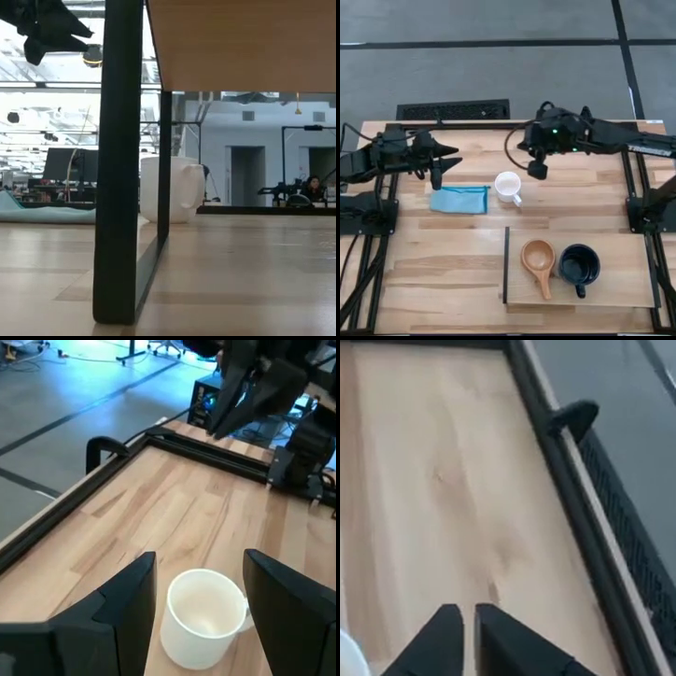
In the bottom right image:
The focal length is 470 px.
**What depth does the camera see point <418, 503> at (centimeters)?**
43.8cm

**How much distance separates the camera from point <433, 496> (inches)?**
17.6in

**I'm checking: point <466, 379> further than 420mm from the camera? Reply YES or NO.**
YES

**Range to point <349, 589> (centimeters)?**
36.5cm

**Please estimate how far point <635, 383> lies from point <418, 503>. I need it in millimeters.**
2094mm

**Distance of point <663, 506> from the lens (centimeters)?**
191.6cm

